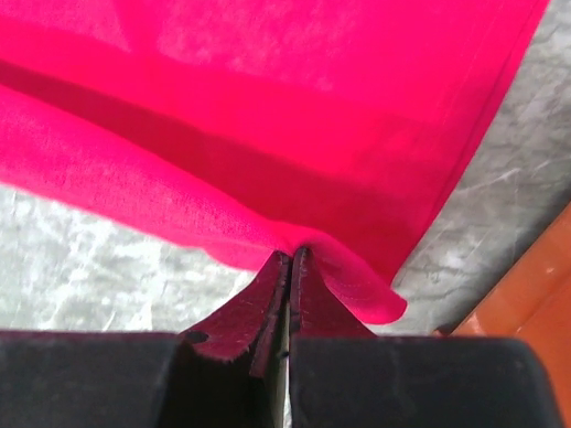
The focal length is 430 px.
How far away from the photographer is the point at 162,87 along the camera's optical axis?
20.5 centimetres

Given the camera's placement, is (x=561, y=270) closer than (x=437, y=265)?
Yes

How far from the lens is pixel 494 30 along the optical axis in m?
0.185

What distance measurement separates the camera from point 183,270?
9.71 inches

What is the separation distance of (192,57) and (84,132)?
6.2 centimetres

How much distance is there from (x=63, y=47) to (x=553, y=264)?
23.8 cm

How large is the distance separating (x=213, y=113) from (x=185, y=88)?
0.017m

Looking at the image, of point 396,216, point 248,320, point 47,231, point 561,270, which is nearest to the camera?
point 248,320

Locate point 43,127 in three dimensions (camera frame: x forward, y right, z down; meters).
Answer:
(0.203, -0.111, -0.040)

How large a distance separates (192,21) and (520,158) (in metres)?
0.170

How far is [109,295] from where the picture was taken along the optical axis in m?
0.256

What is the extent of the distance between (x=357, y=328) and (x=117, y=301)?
212 millimetres

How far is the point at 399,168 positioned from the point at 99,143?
0.468 feet

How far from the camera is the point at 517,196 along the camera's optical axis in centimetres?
21.7

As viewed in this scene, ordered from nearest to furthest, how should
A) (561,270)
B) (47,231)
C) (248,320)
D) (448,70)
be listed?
(248,320), (561,270), (448,70), (47,231)

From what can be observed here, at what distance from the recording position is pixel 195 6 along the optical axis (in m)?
0.190

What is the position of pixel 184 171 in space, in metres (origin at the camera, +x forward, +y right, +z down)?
(0.212, -0.049, -0.021)

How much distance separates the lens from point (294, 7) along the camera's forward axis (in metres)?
0.187

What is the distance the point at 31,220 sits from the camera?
240mm

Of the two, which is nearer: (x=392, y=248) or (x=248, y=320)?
(x=248, y=320)

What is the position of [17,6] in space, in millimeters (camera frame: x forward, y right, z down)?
(196, -120, -93)

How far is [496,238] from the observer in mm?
227

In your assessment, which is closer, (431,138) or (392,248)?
(431,138)
